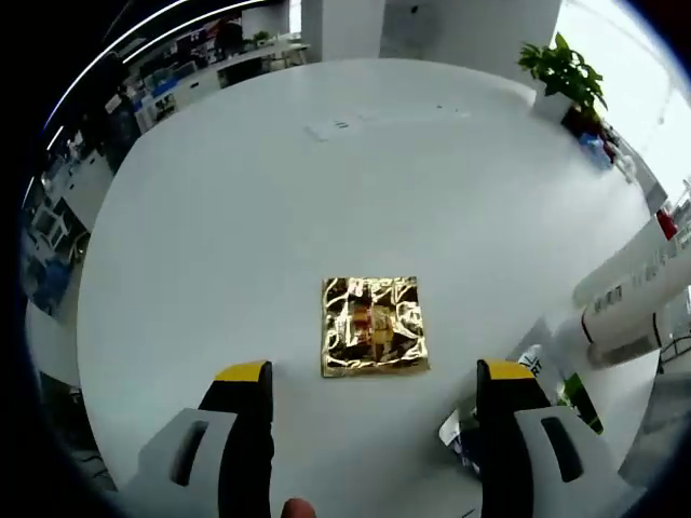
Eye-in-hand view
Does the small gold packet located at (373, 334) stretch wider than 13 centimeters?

no

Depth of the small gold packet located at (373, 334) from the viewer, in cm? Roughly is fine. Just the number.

13

